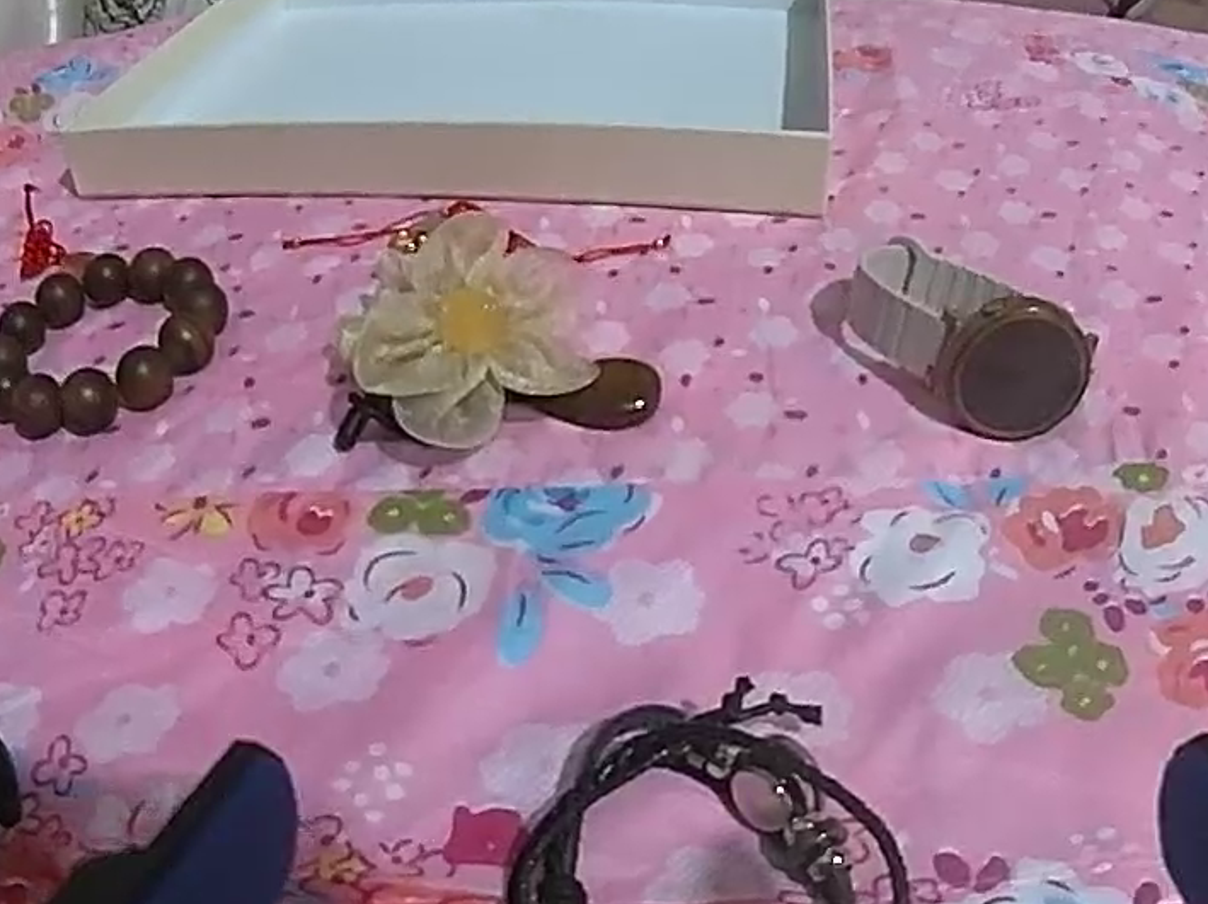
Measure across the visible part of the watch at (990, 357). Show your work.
True size ≈ 7.6 cm
Edge pixels: (847, 294), (1081, 397)
Size in pixels = √((1081 - 847)² + (397 - 294)²) = 256 px
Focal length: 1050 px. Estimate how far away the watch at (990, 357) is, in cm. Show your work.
Distance = focal length · true size / size in pixels = 1050 · 7.6 / 256 = 31.2 cm
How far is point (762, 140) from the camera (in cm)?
36.4
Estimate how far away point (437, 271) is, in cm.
27.8
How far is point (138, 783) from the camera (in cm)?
19.4
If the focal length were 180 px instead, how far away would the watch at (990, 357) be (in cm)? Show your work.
Distance = focal length · true size / size in pixels = 180 · 7.6 / 256 = 5.3 cm
